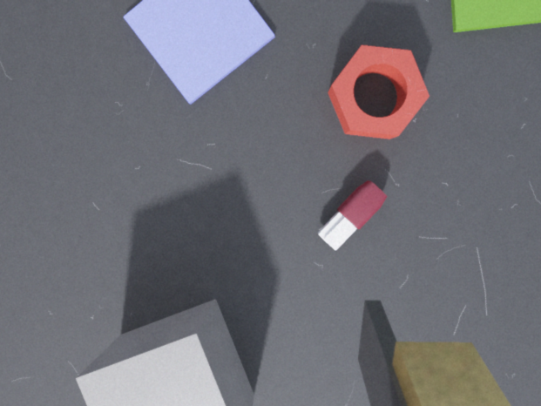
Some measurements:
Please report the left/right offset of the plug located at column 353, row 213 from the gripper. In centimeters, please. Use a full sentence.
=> I need to move sideways to line up with the plug located at column 353, row 213, and the move is 6 cm to the right.
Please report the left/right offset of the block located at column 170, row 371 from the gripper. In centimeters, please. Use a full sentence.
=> I need to move sideways to line up with the block located at column 170, row 371, and the move is 2 cm to the left.
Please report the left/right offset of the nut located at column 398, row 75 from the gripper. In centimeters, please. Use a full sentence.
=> I need to move sideways to line up with the nut located at column 398, row 75, and the move is 8 cm to the right.
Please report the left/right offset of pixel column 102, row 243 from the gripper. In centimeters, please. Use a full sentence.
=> I need to move sideways to line up with pixel column 102, row 243, and the move is 6 cm to the left.
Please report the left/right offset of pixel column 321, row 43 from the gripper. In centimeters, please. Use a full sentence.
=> I need to move sideways to line up with pixel column 321, row 43, and the move is 5 cm to the right.
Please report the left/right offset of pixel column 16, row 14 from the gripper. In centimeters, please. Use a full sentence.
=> I need to move sideways to line up with pixel column 16, row 14, and the move is 11 cm to the left.
